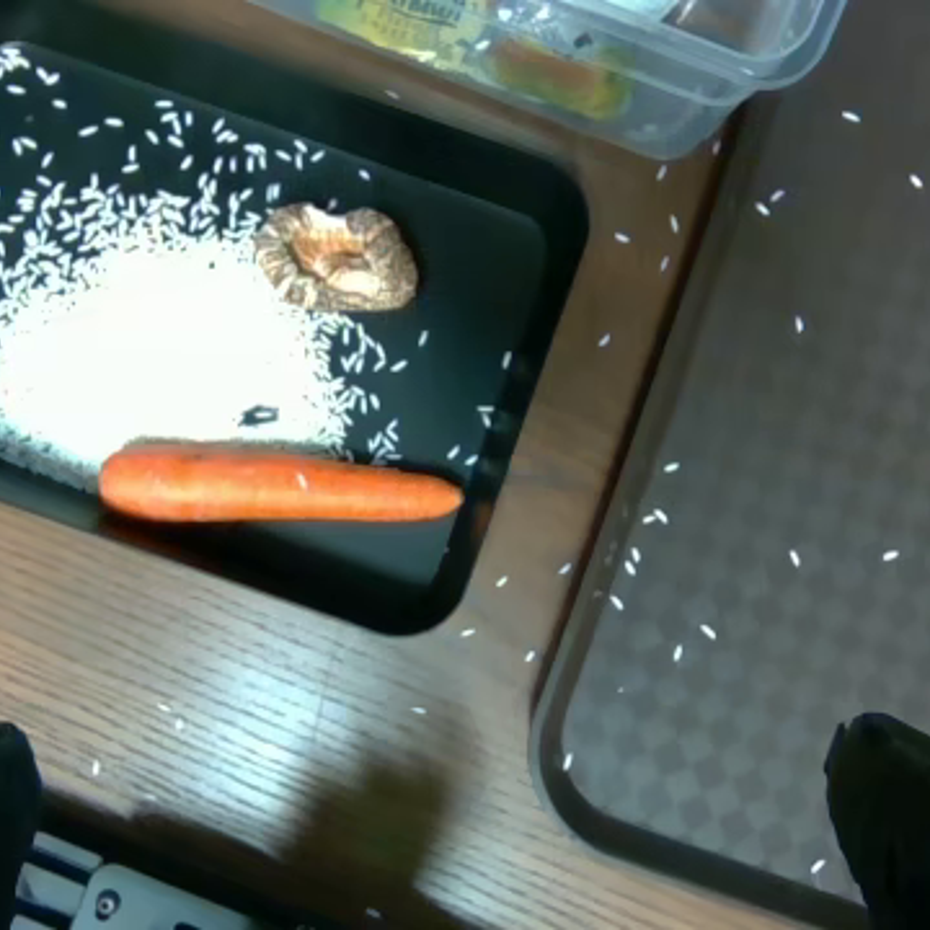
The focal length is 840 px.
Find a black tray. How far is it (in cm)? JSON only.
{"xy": [484, 202], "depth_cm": 34.8}
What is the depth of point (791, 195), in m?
0.35
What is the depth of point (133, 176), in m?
0.35
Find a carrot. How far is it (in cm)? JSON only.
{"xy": [184, 486], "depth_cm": 31.9}
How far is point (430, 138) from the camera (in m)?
0.35
